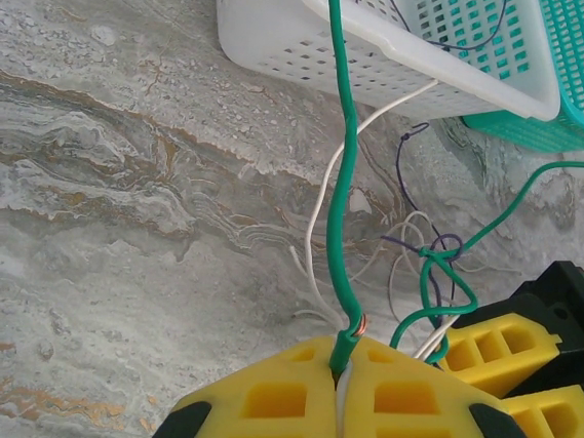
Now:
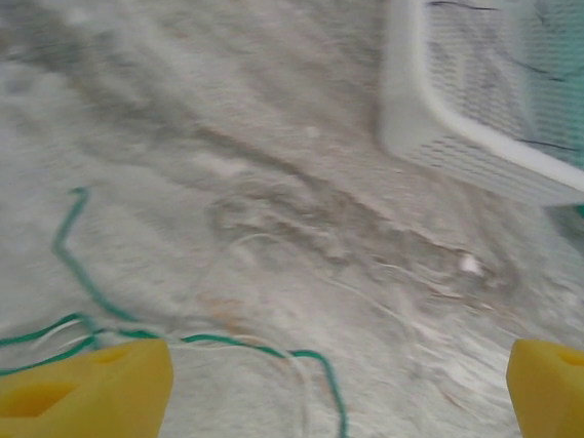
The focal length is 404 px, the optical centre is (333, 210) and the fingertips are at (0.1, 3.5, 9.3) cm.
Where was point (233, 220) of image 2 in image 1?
out of view
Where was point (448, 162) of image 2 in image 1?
[322, 72]
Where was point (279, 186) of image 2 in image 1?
[56, 132]
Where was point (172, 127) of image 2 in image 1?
out of view
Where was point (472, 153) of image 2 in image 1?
[355, 57]
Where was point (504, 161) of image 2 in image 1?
[398, 66]
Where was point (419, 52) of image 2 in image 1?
out of view
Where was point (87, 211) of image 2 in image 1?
out of view
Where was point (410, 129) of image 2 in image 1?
[265, 26]
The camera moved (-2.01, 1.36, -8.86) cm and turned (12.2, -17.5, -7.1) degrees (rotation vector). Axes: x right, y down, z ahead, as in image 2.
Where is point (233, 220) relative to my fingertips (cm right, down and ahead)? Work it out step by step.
Same point in image 1: out of view, so can't triangulate
Estimated depth ≈ 27.0 cm
Right of the camera = (x - centre x) × depth / focal length = (233 - 333) × 27.0 / 404 = -6.7 cm
Down from the camera = (y - centre y) × depth / focal length = (220 - 210) × 27.0 / 404 = 0.7 cm
From the fingertips = (right, down, depth) - fingertips = (-6.7, 0.7, 27.0) - (0.1, 3.5, 9.3) = (-6.8, -2.8, 17.7) cm
Is that point where the fingertips would close? no
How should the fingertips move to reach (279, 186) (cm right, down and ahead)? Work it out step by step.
Same point in image 1: (56, 132)
Lens distortion: small
Corrected for the turn = (56, 132) rotated by (-12.2, 17.5, 7.1) degrees = (218, 203)
Disparity in x = 218 - 279 = -61 px
Pixels from centre = 218 - 333 = -115 px
Depth = (focal length × move right - pixels from centre × move ahead) / disparity = (404 × (-2.01) - (-115) × (-8.86)) / (-61) = (-812.04 - 1018.9) / (-61) = -1830.94 / (-61) = 30.0 cm
Right of the camera = (x - centre x) × depth / focal length = (279 - 333) × 30.0 / 404 = -4.0 cm
Down from the camera = (y - centre y) × depth / focal length = (186 - 210) × 30.0 / 404 = -1.8 cm
From the fingertips = (right, down, depth) - fingertips = (-4.0, -1.8, 30.0) - (0.1, 3.5, 9.3) = (-4.1, -5.3, 20.7) cm
Is that point where the fingertips would close? no
